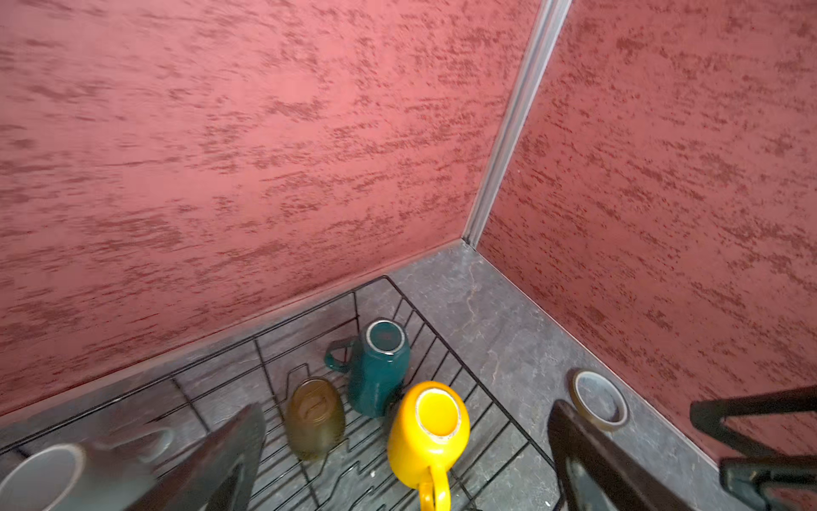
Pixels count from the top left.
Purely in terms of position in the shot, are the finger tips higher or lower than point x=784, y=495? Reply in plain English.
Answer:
The finger tips are higher in the shot.
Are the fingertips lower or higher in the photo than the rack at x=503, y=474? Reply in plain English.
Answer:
The fingertips are higher in the photo.
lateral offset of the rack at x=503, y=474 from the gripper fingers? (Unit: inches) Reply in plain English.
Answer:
The lateral move that lines the hand up with the rack at x=503, y=474 is 5.4 inches right.
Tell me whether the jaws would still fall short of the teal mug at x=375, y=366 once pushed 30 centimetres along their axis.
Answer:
nope
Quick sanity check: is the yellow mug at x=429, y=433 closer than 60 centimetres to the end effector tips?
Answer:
yep
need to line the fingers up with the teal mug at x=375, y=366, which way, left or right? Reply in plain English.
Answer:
To line up with the teal mug at x=375, y=366, the gripper must shift left.
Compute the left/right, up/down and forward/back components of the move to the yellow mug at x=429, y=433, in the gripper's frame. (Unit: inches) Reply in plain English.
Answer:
The fingertips will meet the yellow mug at x=429, y=433 after a gripper-frame move of 1.1 inches right, 7.8 inches down and 4.9 inches forward.
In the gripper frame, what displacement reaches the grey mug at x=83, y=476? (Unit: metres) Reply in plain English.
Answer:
In the gripper's frame, the offset from the fingertips to the grey mug at x=83, y=476 is 0.257 metres left, 0.165 metres down and 0.073 metres forward.
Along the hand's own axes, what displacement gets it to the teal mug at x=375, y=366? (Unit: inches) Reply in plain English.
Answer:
Measured from the fingertips in the tool frame, the teal mug at x=375, y=366 lies 1.2 inches left, 6.7 inches down and 7.2 inches forward.
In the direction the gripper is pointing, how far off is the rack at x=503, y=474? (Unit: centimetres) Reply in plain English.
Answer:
Moving straight along its axis, the tool tip reaches the level of the rack at x=503, y=474 after 16.2 centimetres.
